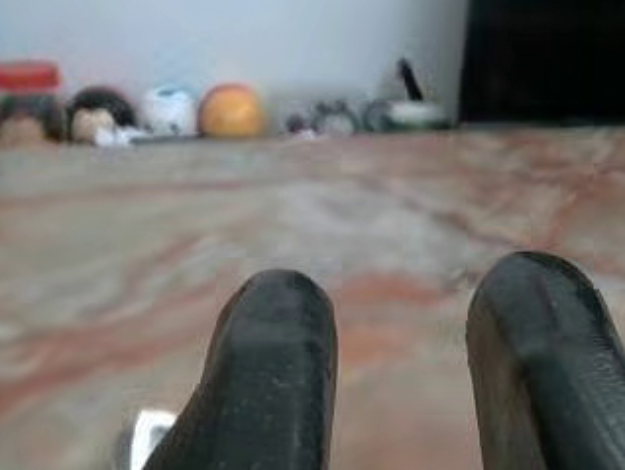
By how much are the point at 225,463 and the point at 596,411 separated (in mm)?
31

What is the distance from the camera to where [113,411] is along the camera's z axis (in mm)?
364

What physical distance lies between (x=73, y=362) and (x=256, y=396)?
14.05 inches

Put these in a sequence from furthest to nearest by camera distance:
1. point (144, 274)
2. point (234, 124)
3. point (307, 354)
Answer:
1. point (234, 124)
2. point (144, 274)
3. point (307, 354)

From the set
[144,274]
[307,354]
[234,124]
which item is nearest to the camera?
[307,354]

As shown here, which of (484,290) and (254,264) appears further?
(254,264)

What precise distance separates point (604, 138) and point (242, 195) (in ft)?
1.392

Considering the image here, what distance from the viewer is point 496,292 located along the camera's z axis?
0.091 m

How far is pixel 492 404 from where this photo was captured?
0.086 meters

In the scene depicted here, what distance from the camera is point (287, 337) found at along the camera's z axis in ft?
0.269

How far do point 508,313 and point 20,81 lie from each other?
3.684 feet

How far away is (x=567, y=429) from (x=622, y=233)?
555 millimetres

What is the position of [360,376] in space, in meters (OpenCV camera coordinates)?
(0.025, 0.070, 0.392)

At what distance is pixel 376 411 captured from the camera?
0.363m

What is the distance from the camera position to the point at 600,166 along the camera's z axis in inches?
28.98

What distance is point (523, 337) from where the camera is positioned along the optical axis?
7.7cm

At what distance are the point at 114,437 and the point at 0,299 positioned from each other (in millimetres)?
165

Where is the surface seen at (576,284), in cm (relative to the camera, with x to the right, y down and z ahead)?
(3.0, 0.6, 8.8)

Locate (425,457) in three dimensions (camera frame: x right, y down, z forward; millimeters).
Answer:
(49, 94, 332)

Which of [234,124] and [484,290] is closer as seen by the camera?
[484,290]

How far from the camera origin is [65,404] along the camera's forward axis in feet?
1.213

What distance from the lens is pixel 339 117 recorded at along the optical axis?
4.415 feet
